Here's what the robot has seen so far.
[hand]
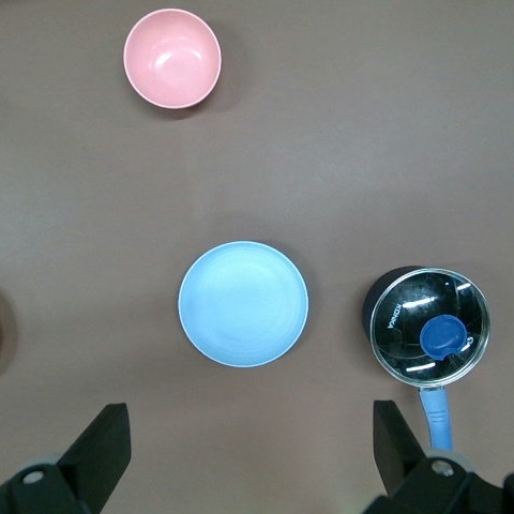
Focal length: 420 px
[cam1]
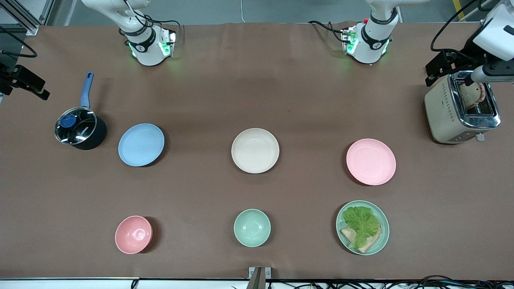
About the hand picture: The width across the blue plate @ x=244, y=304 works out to 202 mm.
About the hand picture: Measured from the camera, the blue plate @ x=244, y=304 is 655 mm away.
